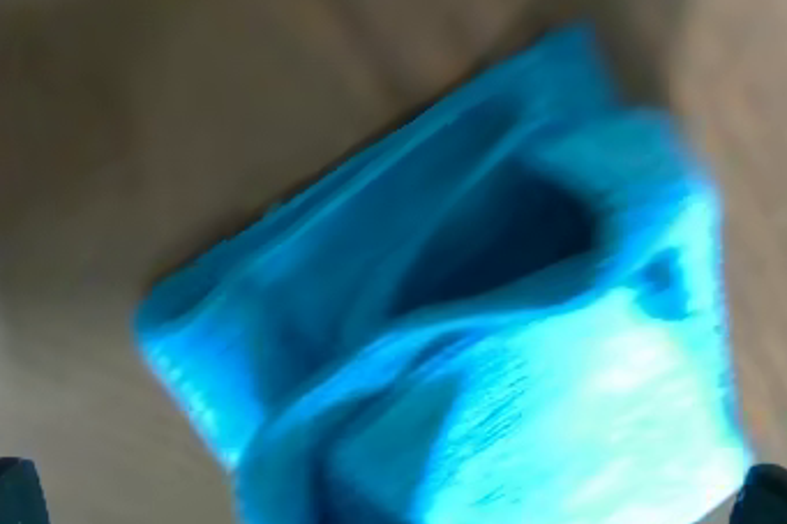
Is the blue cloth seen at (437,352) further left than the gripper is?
No.
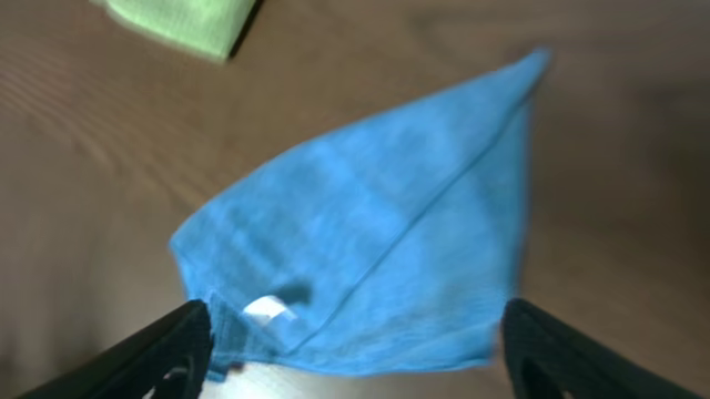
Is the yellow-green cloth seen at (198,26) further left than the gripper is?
Yes.
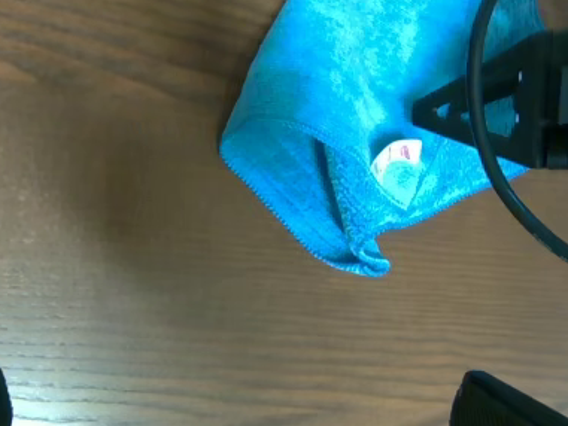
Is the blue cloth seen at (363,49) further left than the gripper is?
No.
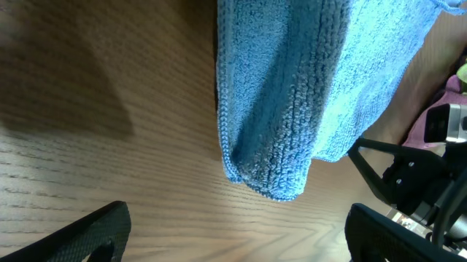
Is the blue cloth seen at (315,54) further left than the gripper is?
No.
